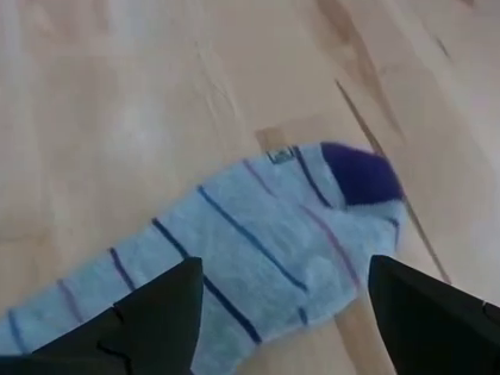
Distance from the claw tips to the striped sock seen at [238, 267] is estimated at 3.4cm.
